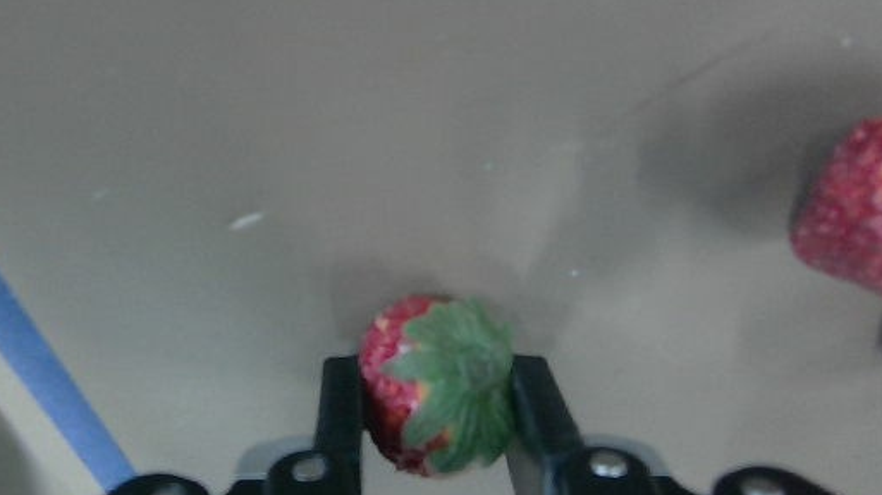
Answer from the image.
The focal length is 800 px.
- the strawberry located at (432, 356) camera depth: 0.138 meters
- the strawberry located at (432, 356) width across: 0.025 meters
